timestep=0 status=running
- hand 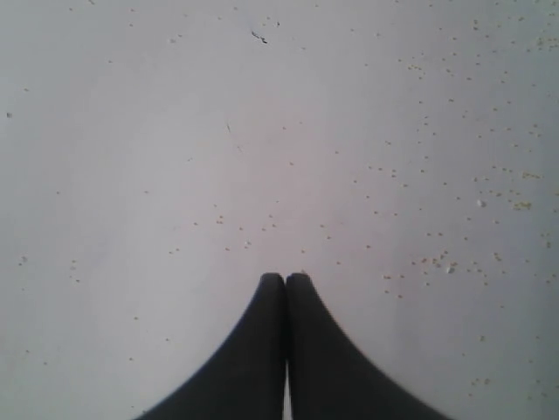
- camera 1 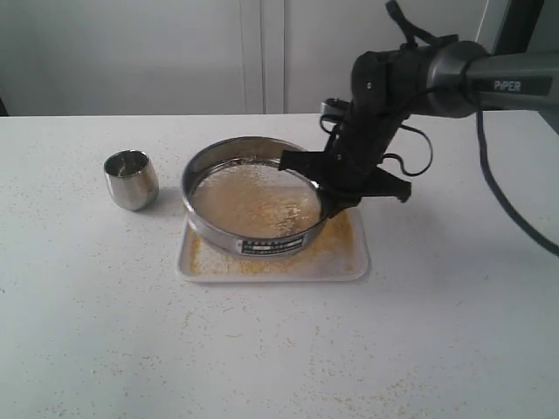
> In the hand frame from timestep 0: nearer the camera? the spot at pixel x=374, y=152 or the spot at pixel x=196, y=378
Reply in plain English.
Of the spot at pixel x=374, y=152 and the spot at pixel x=196, y=378, nearest the camera position is the spot at pixel x=196, y=378.
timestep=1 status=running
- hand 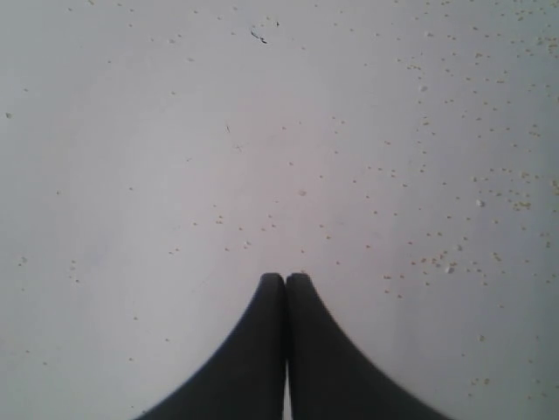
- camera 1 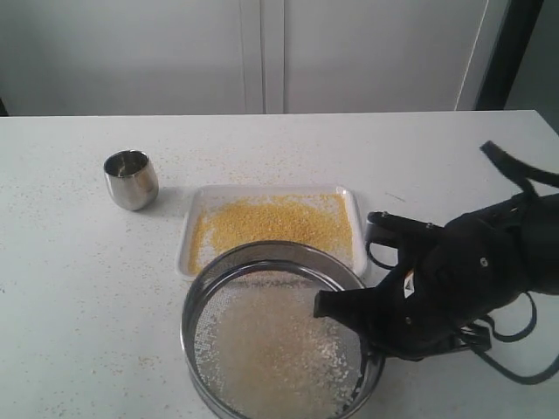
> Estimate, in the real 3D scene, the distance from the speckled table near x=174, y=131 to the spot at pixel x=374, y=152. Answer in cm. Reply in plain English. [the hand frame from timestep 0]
Measured point to point, the speckled table near x=174, y=131 and the spot at pixel x=374, y=152 are 14.2cm apart.
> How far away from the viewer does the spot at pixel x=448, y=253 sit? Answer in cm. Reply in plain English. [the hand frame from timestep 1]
From the lens, the spot at pixel x=448, y=253 is about 28.7cm away.
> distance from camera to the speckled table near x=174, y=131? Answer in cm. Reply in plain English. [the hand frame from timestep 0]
From the look of it, the speckled table near x=174, y=131 is 30.9cm from the camera.
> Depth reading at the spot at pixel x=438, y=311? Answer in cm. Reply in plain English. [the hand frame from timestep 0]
The camera is separated from the spot at pixel x=438, y=311 by 28.4cm.
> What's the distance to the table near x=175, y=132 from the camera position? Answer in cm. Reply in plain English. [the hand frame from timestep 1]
The camera sees the table near x=175, y=132 at a depth of 30.9cm.
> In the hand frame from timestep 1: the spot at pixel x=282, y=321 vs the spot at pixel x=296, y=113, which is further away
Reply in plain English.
Seen from the camera, of the spot at pixel x=282, y=321 and the spot at pixel x=296, y=113 the further one is the spot at pixel x=296, y=113.
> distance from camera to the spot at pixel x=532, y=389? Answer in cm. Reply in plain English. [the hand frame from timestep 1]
The distance from the camera to the spot at pixel x=532, y=389 is 27.5cm.
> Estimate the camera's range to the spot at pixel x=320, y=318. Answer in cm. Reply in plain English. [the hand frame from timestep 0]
The range from the camera to the spot at pixel x=320, y=318 is 9.1cm.
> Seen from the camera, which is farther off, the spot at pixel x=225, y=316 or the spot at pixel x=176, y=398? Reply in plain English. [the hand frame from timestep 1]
Of the spot at pixel x=225, y=316 and the spot at pixel x=176, y=398, the camera is farther from the spot at pixel x=225, y=316.
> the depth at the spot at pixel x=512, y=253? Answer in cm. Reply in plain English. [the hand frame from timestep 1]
The spot at pixel x=512, y=253 is at a depth of 28.5cm.
